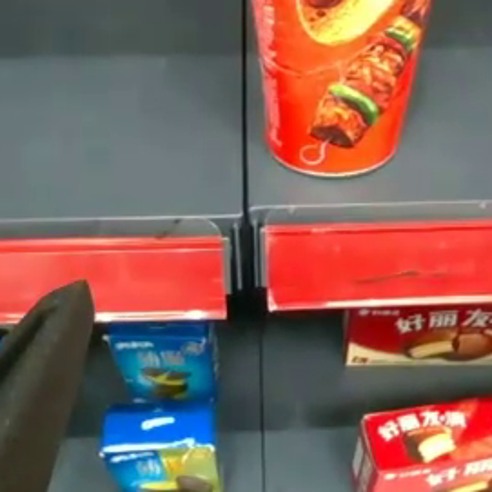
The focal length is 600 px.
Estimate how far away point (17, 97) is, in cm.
33.0
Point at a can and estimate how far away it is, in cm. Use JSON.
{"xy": [340, 40], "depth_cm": 23.9}
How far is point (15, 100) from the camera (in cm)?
32.8
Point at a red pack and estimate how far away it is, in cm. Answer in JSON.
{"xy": [472, 449], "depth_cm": 52.4}
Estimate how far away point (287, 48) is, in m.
0.244
